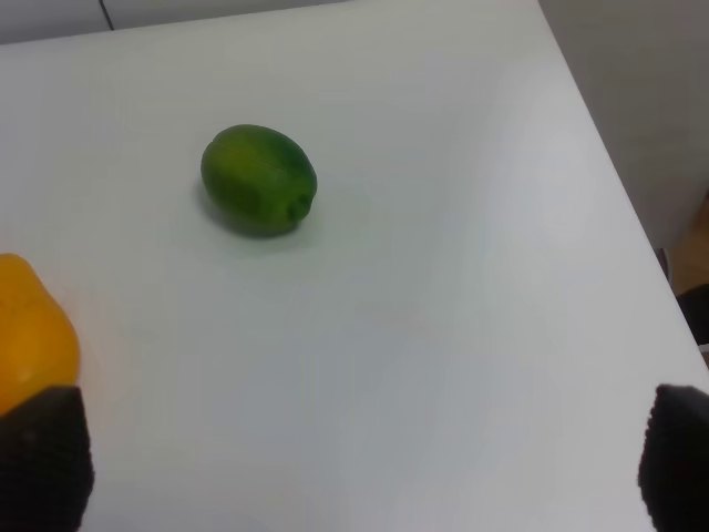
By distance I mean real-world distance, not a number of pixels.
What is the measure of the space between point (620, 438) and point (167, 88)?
0.44m

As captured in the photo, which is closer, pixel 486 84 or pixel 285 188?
pixel 285 188

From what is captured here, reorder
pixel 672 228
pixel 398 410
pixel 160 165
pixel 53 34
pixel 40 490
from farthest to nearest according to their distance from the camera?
pixel 672 228 → pixel 53 34 → pixel 160 165 → pixel 398 410 → pixel 40 490

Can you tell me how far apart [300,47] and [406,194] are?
203 millimetres

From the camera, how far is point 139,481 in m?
0.36

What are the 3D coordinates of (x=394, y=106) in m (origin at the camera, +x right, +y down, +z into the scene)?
(0.031, -0.129, 0.547)

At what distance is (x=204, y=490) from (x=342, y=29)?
1.409 ft

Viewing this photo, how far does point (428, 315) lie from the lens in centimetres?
42.0

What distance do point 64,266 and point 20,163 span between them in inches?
4.63

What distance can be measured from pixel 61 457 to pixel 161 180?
1.367 feet

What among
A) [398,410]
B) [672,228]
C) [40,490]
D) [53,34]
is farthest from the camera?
[672,228]

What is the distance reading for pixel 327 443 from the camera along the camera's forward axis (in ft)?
1.21

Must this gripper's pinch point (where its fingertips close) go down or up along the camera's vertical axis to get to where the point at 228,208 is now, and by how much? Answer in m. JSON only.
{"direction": "up", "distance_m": 0.068}

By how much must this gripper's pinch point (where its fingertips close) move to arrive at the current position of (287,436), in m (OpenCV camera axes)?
(-0.041, 0.063, 0.252)

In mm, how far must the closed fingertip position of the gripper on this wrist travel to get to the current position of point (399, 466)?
252

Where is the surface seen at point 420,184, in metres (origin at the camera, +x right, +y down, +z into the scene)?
(0.046, -0.060, 0.491)

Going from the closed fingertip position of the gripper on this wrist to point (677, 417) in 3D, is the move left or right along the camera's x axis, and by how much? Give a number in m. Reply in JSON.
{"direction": "right", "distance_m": 0.050}

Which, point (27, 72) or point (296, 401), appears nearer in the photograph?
point (296, 401)

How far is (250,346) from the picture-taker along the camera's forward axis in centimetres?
40.9

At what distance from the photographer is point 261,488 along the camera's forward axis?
35.5 centimetres

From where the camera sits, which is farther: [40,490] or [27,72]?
[27,72]

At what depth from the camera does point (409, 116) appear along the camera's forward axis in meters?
0.54

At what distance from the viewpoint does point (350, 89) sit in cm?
56.3

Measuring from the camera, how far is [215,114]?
0.55 metres

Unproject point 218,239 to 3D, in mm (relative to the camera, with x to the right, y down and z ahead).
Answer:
(-95, -19, 463)

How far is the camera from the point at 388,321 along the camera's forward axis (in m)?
0.42

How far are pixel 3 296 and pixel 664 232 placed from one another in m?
1.13
